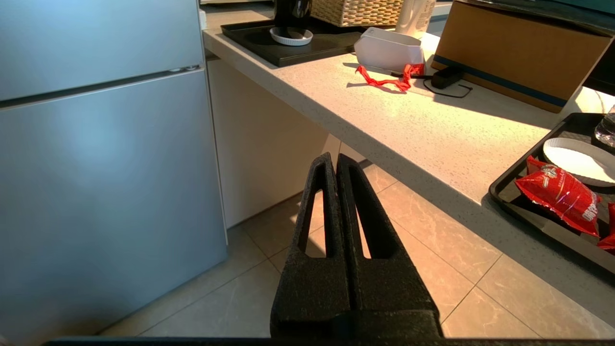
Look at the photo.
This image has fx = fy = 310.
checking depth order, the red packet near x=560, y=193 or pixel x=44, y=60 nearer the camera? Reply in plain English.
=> In this photo, of the red packet near x=560, y=193 and pixel x=44, y=60, the one closer to the camera is the red packet near x=560, y=193.
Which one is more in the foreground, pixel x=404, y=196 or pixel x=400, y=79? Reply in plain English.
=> Pixel x=404, y=196 and pixel x=400, y=79 differ in depth, and the closer of them is pixel x=400, y=79.
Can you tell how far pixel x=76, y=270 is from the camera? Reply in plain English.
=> Pixel x=76, y=270 sits 76.1 cm from the camera.
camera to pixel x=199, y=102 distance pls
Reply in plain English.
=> In camera coordinates, pixel x=199, y=102 has a depth of 75.9 cm.
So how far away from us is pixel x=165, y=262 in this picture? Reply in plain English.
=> In camera coordinates, pixel x=165, y=262 has a depth of 97.1 cm.
